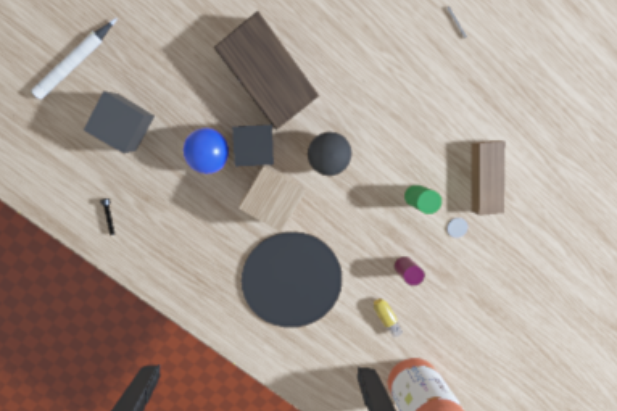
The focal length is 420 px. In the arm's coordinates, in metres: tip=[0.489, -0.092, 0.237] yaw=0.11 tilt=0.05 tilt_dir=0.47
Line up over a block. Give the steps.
Block: pixel (266, 70)
Going straight down, the gripper lands at: (260, 217)
Error right in the image ≈ 0.005 m
Error up in the image ≈ 0.132 m
Image right, in the arm's axes = (cos(yaw), sin(yaw)) = (cos(0.11), sin(0.11)) = (0.994, 0.110)
Image up, in the arm's axes = (-sin(yaw), cos(yaw)) = (-0.110, 0.994)
Move = error right × image right + error up × image up = 0.005 × (0.994, 0.110) + 0.132 × (-0.110, 0.994) = (-0.010, 0.132) m
Target = tip + move = (0.489, -0.092) + (-0.010, 0.132) = (0.479, 0.040) m
Length of the move = √((-0.010)² + 0.132²) = 0.132 m
Lined up to begin with (within 0.02 m)? 0.132 ≥ 0.02, so no
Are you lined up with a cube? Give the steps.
Cube: pixel (271, 197)
Going straight down, the gripper lands at: (260, 217)
Error right in the image ≈ 0.009 m
Error up in the image ≈ 0.027 m
Image right, in the arm's axes = (cos(yaw), sin(yaw)) = (cos(0.11), sin(0.11)) = (0.994, 0.110)
Image up, in the arm's axes = (-sin(yaw), cos(yaw)) = (-0.110, 0.994)
Move = error right × image right + error up × image up = 0.009 × (0.994, 0.110) + 0.027 × (-0.110, 0.994) = (0.006, 0.028) m
Target = tip + move = (0.489, -0.092) + (0.006, 0.028) = (0.495, -0.064) m
Length of the move = √(0.006² + 0.028²) = 0.029 m
Lined up (within 0.02 m)? 0.029 ≥ 0.02, so no
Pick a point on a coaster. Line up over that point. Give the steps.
Coaster: pixel (292, 279)
Going straight down, the gripper lands at: (260, 217)
Error right in the image ≈ 0.031 m
Error up in the image ≈ -0.063 m
Image right, in the arm's axes = (cos(yaw), sin(yaw)) = (cos(0.11), sin(0.11)) = (0.994, 0.110)
Image up, in the arm's axes = (-sin(yaw), cos(yaw)) = (-0.110, 0.994)
Move = error right × image right + error up × image up = 0.031 × (0.994, 0.110) + (-0.063) × (-0.110, 0.994) = (0.038, -0.059) m
Target = tip + move = (0.489, -0.092) + (0.038, -0.059) = (0.527, -0.151) m
Length of the move = √(0.038² + (-0.059)²) = 0.070 m
Lined up to begin with (within 0.02 m)? 0.070 ≥ 0.02, so no
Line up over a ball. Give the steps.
Ball: pixel (205, 150)
Going straight down, the gripper lands at: (260, 217)
Error right in the image ≈ -0.046 m
Error up in the image ≈ 0.066 m
Image right, in the arm's axes = (cos(yaw), sin(yaw)) = (cos(0.11), sin(0.11)) = (0.994, 0.110)
Image up, in the arm's axes = (-sin(yaw), cos(yaw)) = (-0.110, 0.994)
Move = error right × image right + error up × image up = -0.046 × (0.994, 0.110) + 0.066 × (-0.110, 0.994) = (-0.053, 0.061) m
Target = tip + move = (0.489, -0.092) + (-0.053, 0.061) = (0.436, -0.031) m
Length of the move = √((-0.053)² + 0.061²) = 0.081 m
Lined up to begin with (within 0.02 m)? 0.081 ≥ 0.02, so no
